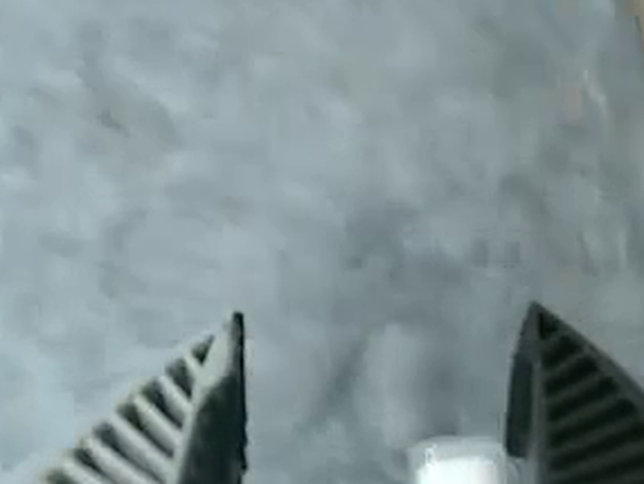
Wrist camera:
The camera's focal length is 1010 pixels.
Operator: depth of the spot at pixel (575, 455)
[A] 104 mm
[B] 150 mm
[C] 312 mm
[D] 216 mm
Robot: A
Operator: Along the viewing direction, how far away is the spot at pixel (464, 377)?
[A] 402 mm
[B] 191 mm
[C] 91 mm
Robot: B
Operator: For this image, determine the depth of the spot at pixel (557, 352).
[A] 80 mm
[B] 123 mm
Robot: B
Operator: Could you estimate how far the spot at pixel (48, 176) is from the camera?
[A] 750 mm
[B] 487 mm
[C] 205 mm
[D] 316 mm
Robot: C
